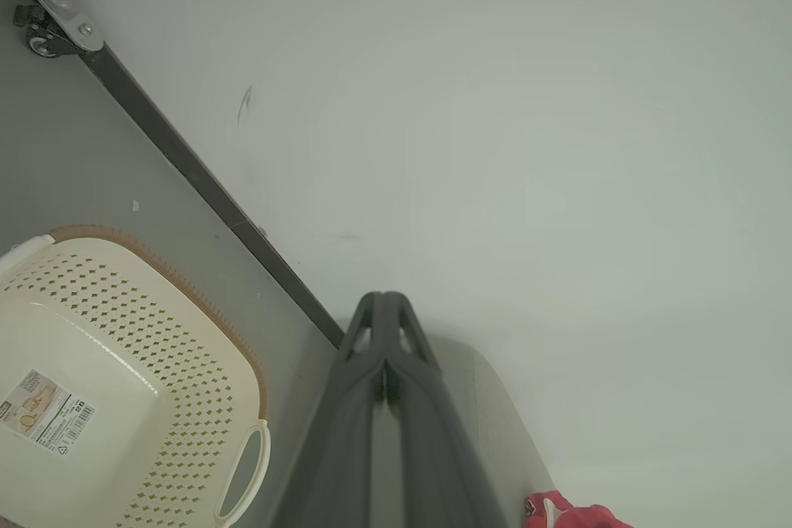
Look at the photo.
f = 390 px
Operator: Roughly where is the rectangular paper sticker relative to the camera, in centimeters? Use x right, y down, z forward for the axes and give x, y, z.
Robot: [-34.4, 16.2, 37.0]
